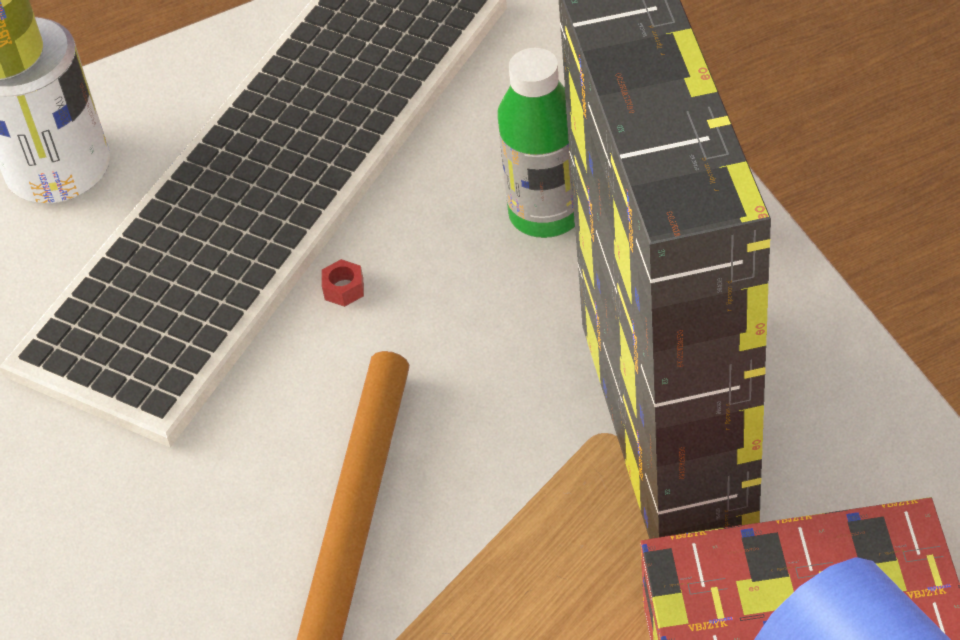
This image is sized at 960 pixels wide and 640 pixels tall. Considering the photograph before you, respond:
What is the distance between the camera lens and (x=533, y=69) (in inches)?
48.57

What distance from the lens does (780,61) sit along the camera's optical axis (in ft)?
8.66

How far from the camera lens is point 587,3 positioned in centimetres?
104.2

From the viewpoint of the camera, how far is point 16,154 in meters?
1.34

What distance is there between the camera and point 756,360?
40.05 inches

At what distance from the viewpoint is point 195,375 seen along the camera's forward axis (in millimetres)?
1254

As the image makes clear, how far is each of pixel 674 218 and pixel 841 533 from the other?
0.23m

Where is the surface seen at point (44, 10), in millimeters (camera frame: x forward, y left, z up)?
(2833, 611, 434)

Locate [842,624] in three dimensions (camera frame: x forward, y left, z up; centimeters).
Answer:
(66.1, -11.9, -10.0)

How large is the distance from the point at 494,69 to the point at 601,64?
0.42 metres

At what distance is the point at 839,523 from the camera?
1.08 meters

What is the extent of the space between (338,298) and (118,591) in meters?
0.24

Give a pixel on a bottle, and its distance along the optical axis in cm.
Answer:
(536, 146), 125.6 cm

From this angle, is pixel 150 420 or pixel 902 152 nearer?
pixel 150 420

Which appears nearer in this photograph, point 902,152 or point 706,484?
point 706,484

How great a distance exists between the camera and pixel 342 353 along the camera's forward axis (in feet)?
4.18

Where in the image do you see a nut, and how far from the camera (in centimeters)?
(341, 274), 130.8 centimeters

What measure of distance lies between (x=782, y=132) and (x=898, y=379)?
1.37 meters

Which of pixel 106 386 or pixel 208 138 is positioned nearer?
pixel 106 386
